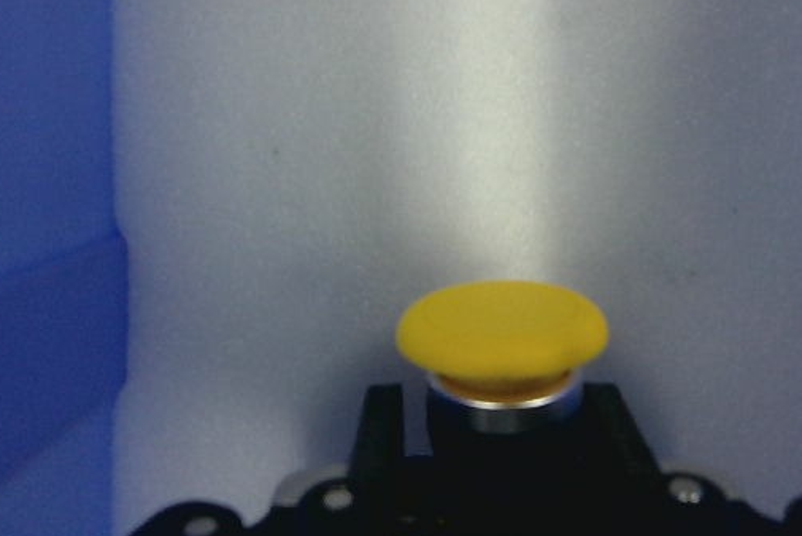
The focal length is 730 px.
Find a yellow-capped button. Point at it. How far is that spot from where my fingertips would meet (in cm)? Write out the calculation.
Where the fingertips would meet: pixel (492, 435), depth ≈ 16.0 cm
Yellow-capped button: pixel (502, 339), depth ≈ 14.5 cm
Ahead = object depth - fingertip depth = 14.5 - 16.0 = -1.5 cm
Right of the fingertips ≈ 0.1 cm
Down from the fingertips ≈ -2.5 cm
Total distance = √(ahead² + right² + down²) = √((-1.5)² + 0.1² + (-2.5)²) = 2.9 cm
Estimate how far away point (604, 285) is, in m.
0.167
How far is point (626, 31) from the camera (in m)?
0.167
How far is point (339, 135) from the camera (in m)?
0.164
